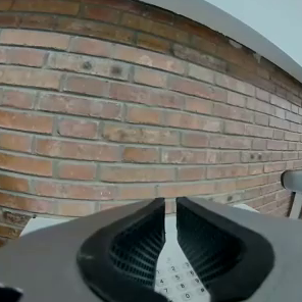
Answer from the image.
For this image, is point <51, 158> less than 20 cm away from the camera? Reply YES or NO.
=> NO
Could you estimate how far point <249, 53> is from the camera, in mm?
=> approx. 519 mm
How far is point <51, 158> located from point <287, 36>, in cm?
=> approx. 100.2 cm
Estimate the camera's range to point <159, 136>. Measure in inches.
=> approx. 18.6 in
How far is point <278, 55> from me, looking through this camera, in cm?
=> approx. 44.8 cm
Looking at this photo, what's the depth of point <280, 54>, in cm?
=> approx. 43.5 cm
